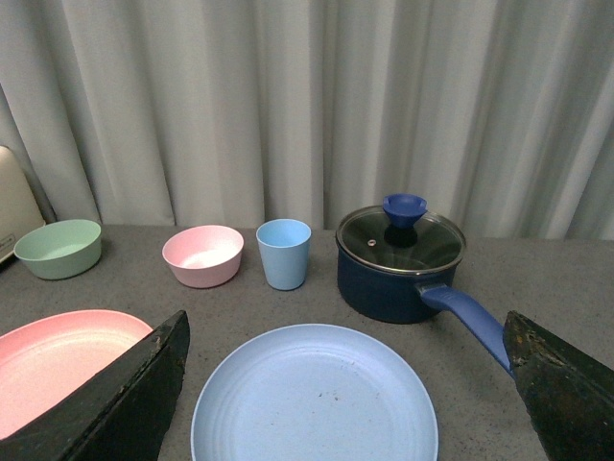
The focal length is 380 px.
(1) How wide does the pink bowl at column 201, row 254 measure in mm? Digits only.
Solution: 116
(2) What gripper opening do I need for the blue cup in mm? Digits only.
Solution: 67
(3) What is the true length of the blue cup, not its size in pixels in mm? Digits only.
Solution: 105
